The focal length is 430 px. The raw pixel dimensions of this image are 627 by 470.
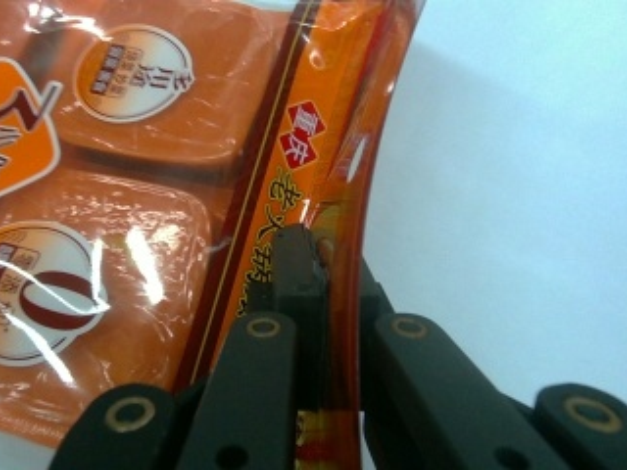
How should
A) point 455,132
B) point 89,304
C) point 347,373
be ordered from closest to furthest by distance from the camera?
point 347,373 < point 89,304 < point 455,132

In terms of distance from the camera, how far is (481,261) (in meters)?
0.137

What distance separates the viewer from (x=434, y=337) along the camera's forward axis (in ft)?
0.233

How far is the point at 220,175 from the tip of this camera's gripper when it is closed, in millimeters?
32

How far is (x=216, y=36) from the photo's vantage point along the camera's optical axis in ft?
0.407

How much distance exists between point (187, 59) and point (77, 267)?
6.6 centimetres

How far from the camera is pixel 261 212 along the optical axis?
0.110 metres

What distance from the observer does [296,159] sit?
0.108m

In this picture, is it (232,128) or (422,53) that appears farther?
(422,53)

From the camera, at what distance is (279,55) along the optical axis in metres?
0.127

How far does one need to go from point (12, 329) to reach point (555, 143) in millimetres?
173

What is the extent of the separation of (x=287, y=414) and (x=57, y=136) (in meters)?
0.098

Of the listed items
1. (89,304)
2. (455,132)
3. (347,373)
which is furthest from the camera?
(455,132)

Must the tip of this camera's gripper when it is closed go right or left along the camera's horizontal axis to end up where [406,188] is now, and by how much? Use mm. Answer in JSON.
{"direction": "right", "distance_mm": 32}

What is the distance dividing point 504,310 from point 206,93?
10.8 centimetres

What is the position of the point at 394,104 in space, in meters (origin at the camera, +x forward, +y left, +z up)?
(0.152, -0.028, 0.045)

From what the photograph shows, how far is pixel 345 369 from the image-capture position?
0.074 m

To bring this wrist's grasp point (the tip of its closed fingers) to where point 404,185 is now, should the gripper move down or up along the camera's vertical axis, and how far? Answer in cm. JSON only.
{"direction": "up", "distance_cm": 2.3}

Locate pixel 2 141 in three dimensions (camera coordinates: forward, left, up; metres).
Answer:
(0.105, 0.083, 0.025)

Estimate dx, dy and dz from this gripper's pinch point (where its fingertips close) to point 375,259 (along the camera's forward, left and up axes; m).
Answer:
(0.021, -0.021, -0.001)

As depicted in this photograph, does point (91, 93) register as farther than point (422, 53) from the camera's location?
No

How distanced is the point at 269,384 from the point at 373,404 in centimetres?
2.4

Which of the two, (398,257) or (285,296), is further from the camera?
(398,257)

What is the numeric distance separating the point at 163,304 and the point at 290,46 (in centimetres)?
8.4

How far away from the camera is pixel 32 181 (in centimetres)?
10.4

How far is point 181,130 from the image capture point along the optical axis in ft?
0.375

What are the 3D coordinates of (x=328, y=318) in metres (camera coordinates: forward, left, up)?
(0.081, -0.003, -0.016)
